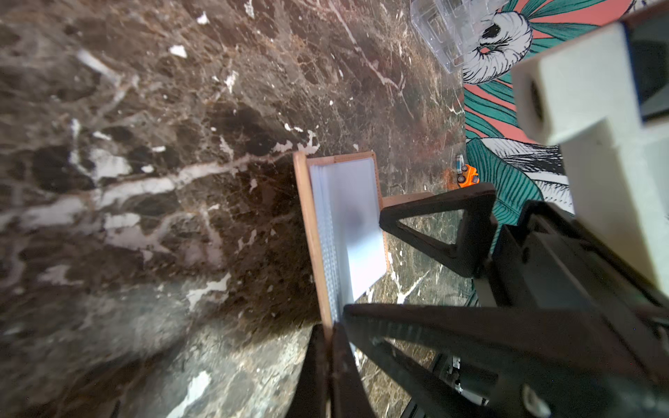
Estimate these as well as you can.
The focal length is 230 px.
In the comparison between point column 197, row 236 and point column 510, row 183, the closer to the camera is point column 197, row 236.
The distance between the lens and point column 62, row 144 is 71 mm.
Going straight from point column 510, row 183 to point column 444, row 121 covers 311 mm.
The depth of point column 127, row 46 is 84 mm.
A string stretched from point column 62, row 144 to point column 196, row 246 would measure 51 mm.
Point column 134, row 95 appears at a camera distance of 85 mm.
